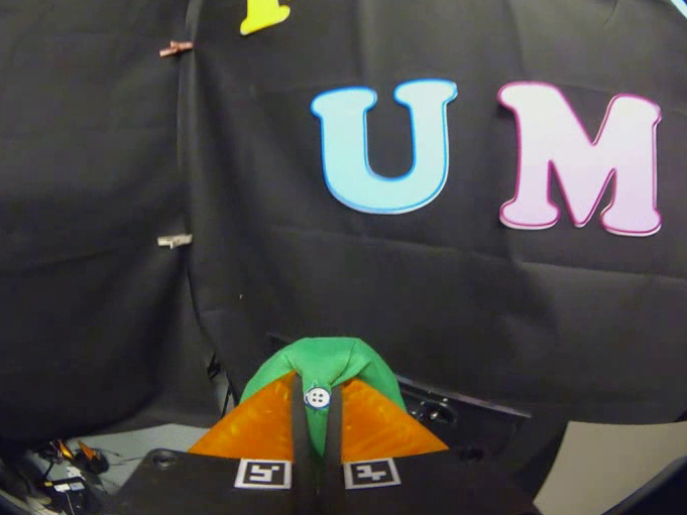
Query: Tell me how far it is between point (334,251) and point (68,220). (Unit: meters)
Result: 0.768
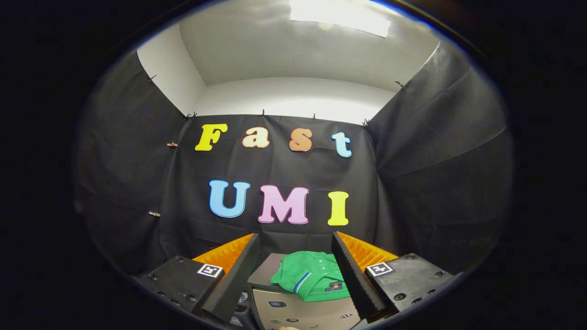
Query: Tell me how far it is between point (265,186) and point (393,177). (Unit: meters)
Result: 0.942
